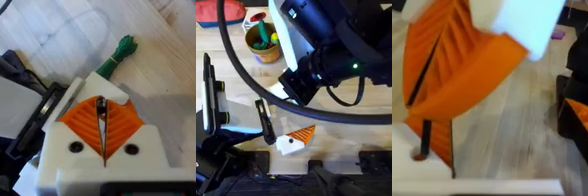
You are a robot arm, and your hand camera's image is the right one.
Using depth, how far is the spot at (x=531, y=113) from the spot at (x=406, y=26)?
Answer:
approximately 449 mm
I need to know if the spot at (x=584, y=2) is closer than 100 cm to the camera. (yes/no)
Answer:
no
